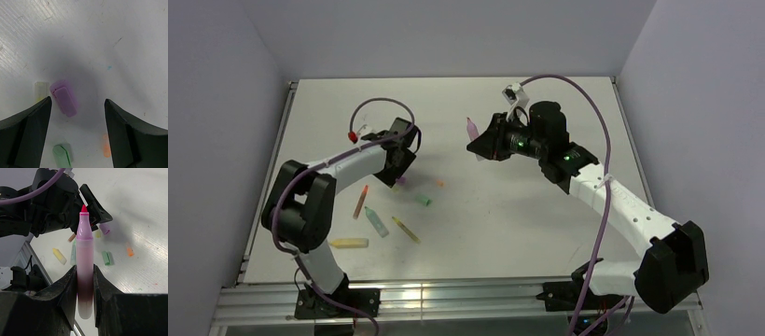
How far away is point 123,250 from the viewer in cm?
38.7

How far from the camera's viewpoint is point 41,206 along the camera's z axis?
239 mm

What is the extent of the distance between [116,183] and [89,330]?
1.611 feet

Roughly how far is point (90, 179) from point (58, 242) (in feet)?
0.957

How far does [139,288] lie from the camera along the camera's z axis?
0.336 m

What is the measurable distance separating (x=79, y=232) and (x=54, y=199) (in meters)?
0.150

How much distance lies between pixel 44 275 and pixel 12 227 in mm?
374

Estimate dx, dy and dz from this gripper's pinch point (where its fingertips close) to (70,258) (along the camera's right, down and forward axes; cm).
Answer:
(-5.3, 0.5, 37.3)

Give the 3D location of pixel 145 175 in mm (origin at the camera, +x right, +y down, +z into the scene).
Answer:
(183, -226, 395)

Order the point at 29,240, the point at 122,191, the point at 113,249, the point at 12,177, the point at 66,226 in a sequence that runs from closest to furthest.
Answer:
the point at 66,226, the point at 113,249, the point at 122,191, the point at 12,177, the point at 29,240

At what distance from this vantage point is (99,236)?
0.454 m

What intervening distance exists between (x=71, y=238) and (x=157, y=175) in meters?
0.343

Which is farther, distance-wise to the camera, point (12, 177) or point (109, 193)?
point (12, 177)

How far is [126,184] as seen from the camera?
17.05 inches

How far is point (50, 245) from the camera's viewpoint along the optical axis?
62.1 cm

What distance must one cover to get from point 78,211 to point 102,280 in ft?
0.816

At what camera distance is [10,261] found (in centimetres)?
79.8

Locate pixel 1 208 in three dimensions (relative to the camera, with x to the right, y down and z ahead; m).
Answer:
(-0.131, -0.070, 0.223)

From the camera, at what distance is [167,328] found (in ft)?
0.094

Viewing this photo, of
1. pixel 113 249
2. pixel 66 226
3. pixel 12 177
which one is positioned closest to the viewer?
pixel 66 226

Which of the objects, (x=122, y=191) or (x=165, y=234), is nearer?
(x=165, y=234)

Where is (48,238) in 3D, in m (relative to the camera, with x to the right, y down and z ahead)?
(-0.166, -0.063, 0.646)

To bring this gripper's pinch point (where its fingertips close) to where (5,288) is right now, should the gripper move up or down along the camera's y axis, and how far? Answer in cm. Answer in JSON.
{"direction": "down", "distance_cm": 10.5}

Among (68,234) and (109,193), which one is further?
(68,234)

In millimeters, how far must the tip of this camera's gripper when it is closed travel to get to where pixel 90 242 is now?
49

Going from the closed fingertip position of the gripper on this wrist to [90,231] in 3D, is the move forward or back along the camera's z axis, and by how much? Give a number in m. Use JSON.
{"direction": "back", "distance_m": 0.041}

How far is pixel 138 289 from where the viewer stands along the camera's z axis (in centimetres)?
33.6
